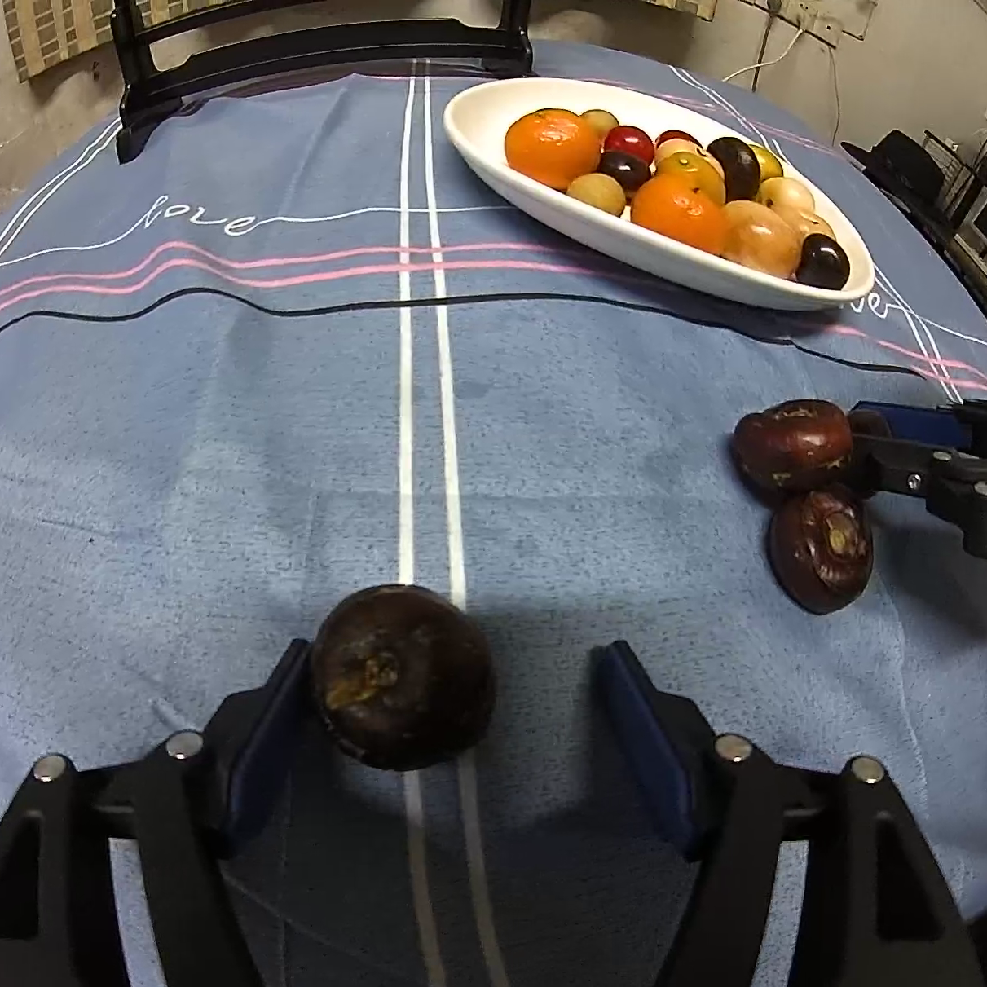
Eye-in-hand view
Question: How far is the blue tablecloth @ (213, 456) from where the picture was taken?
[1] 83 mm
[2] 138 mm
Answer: [2]

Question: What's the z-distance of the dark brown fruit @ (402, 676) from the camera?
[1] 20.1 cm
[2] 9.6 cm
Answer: [2]

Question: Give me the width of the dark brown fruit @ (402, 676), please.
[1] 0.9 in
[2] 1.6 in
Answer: [2]

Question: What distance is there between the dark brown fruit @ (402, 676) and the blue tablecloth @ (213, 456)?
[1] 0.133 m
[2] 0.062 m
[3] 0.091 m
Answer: [3]

